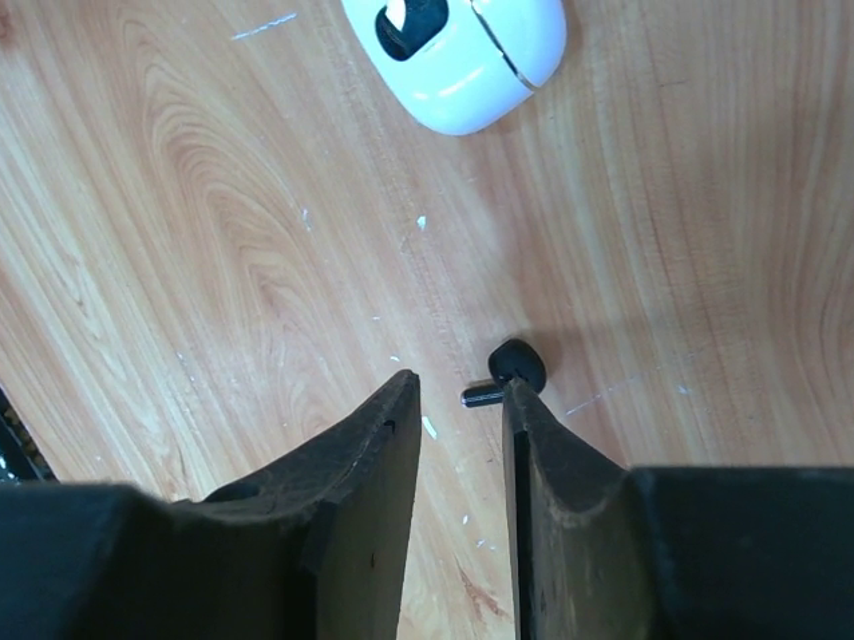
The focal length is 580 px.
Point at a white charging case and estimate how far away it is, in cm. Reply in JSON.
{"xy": [490, 56], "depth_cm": 12.5}
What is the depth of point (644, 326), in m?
0.160
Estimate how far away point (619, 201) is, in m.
0.150
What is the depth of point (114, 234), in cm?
21.0
